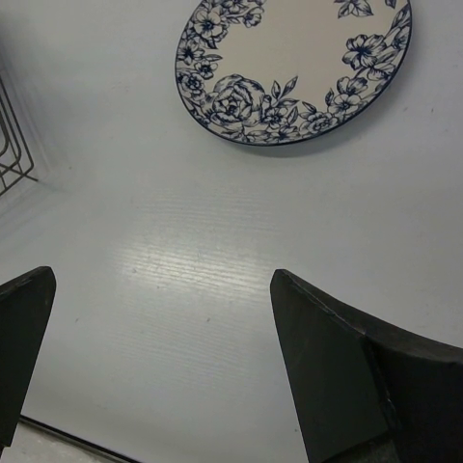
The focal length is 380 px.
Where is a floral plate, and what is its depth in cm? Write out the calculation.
Pixel: (273, 71)
Endpoints: (176, 72), (396, 72)
Apparent size = 396 - 176 = 220 px
Real size: about 20.6 cm
Distance = focal length * real size / apparent size = 380 * 20.6 / 220 = 35.6 cm
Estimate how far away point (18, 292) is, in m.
0.117
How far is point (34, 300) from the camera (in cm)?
13.0
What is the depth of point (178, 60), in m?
0.401
